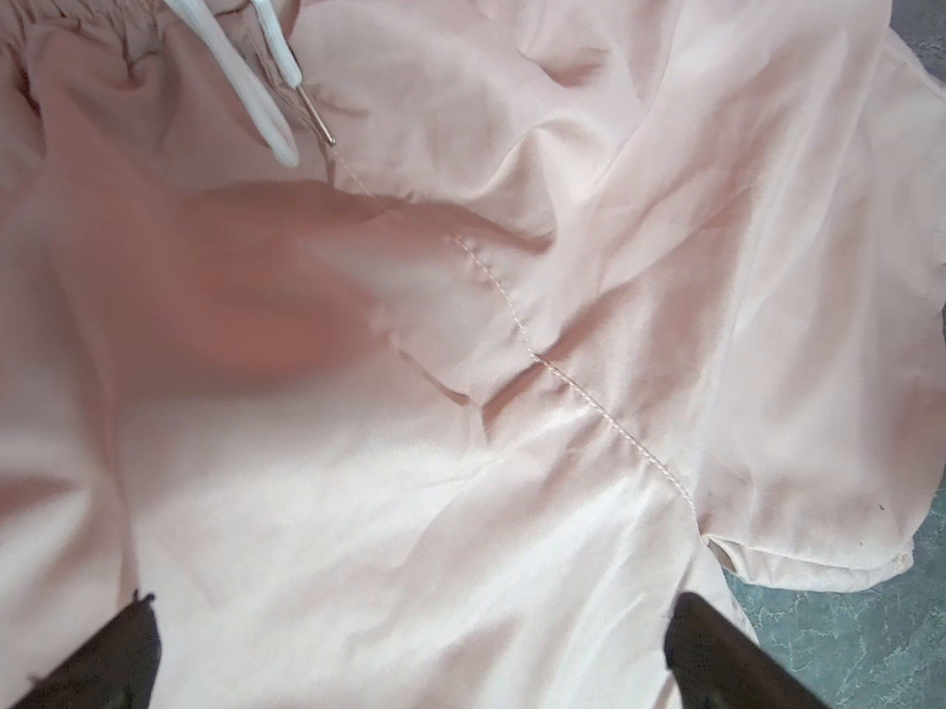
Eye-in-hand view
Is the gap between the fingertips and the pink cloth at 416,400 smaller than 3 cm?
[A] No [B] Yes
[A]
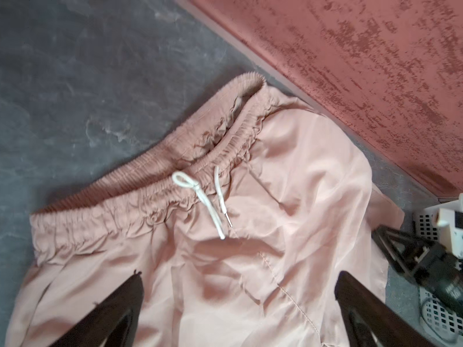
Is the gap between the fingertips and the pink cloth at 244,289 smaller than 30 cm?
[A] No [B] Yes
[B]
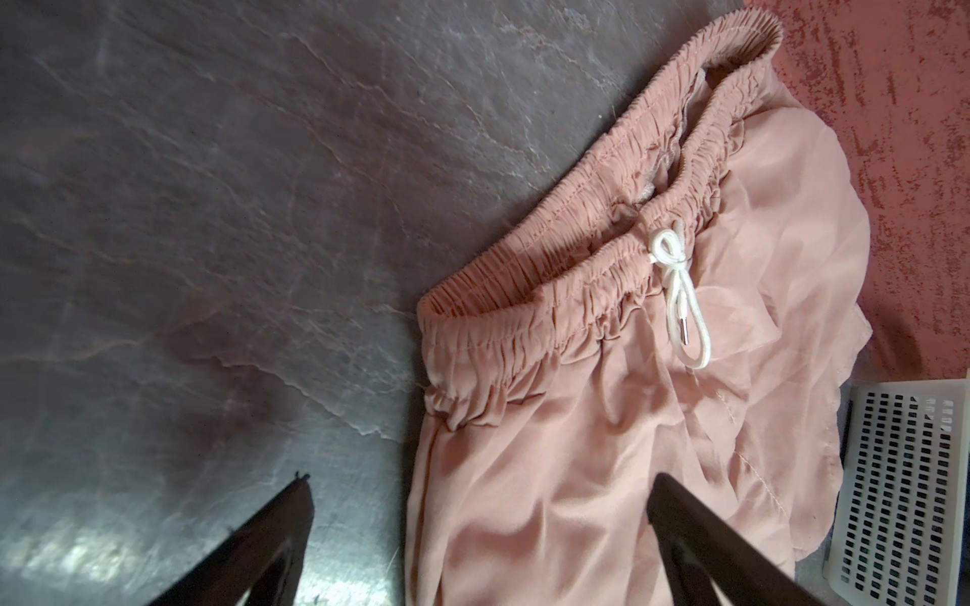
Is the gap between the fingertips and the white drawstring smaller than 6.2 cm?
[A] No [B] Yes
[A]
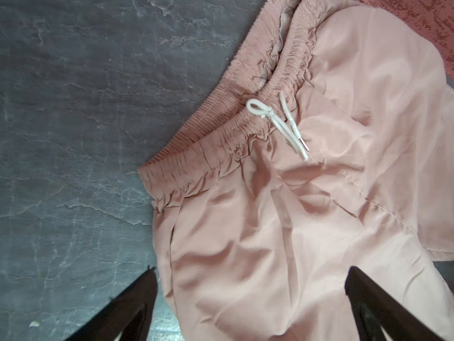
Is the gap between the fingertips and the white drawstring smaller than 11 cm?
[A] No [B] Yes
[A]
